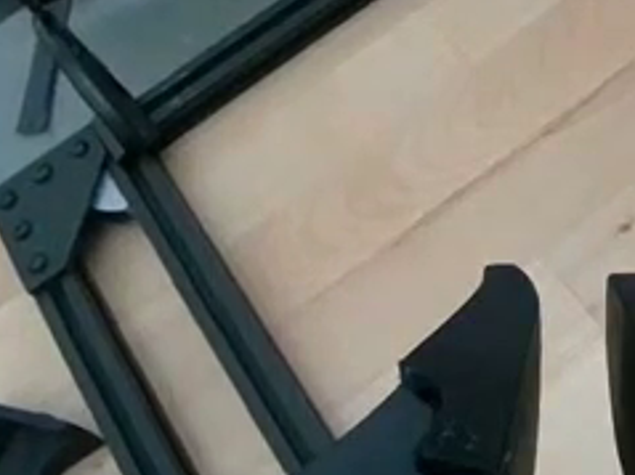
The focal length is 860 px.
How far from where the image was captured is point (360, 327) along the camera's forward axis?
391mm

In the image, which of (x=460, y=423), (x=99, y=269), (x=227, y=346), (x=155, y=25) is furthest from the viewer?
(x=155, y=25)

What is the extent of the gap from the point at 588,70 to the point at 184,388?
23.8 cm

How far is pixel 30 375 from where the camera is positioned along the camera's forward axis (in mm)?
440

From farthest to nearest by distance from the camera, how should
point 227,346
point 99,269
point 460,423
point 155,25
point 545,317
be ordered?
point 155,25
point 99,269
point 227,346
point 545,317
point 460,423

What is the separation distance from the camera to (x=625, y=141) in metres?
0.375

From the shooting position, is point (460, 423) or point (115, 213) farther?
point (115, 213)

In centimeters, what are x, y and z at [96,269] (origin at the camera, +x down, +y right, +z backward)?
(1.4, -10.4, -44.8)

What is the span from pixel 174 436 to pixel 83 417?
4.7 centimetres

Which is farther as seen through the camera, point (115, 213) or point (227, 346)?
point (115, 213)

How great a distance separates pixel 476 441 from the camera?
0.065m

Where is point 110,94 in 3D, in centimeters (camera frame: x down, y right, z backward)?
(-7.2, -10.0, -44.9)

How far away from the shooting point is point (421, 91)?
0.419 metres

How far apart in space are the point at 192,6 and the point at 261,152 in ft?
4.868

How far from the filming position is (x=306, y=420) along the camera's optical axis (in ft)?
1.225

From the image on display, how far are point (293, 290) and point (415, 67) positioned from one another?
0.409 feet

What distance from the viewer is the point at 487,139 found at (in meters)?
0.399

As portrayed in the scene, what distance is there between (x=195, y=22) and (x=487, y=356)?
1821 mm

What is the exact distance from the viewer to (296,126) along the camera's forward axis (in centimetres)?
43.8

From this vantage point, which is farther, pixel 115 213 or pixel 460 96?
pixel 115 213

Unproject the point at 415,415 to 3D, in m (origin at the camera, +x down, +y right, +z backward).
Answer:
(0.014, 0.008, -0.069)

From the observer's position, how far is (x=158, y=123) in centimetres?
45.1

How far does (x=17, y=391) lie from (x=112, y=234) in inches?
3.28
